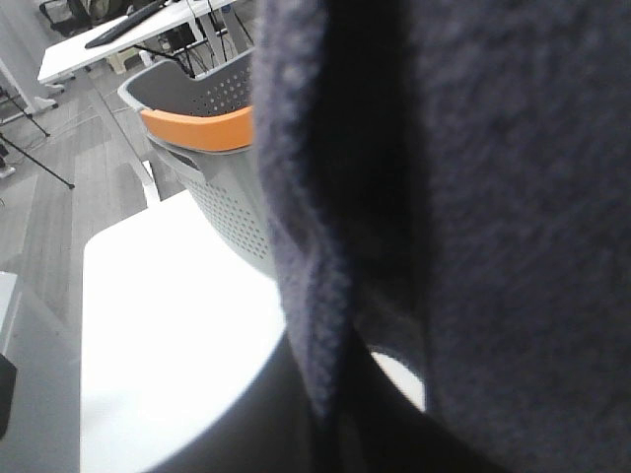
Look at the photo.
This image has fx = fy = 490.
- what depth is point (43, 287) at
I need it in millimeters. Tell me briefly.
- Point (43, 287) is at a depth of 2330 millimeters.
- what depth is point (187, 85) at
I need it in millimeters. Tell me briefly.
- Point (187, 85) is at a depth of 606 millimeters.
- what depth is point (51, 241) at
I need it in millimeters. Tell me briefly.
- Point (51, 241) is at a depth of 2613 millimeters.
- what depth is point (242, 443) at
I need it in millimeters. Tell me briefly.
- Point (242, 443) is at a depth of 66 millimeters.
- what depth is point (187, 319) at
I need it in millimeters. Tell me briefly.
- Point (187, 319) is at a depth of 535 millimeters.
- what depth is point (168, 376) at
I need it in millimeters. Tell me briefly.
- Point (168, 376) is at a depth of 486 millimeters.
